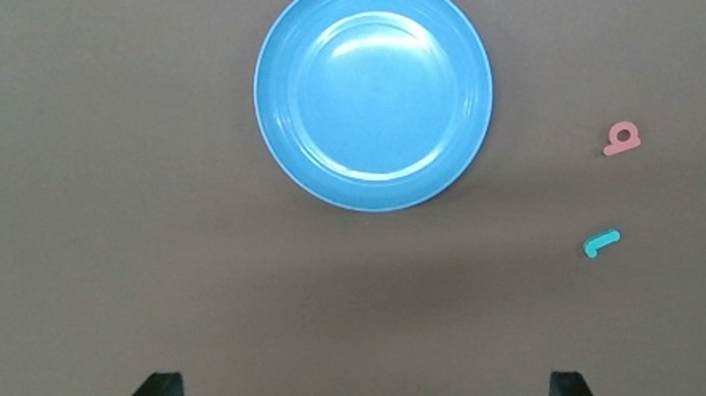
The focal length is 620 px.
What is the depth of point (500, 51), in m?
0.53
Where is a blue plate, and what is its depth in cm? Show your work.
Position in the image: (372, 88)
Opposite edges: (253, 92), (492, 92)
Span in the image = 492 - 253 = 239 px
Real span ~ 19.9 cm
Distance = focal length * real span / span in the image = 620 * 19.9 / 239 = 51.6 cm
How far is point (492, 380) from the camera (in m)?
0.57
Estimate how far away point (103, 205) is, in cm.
55.9
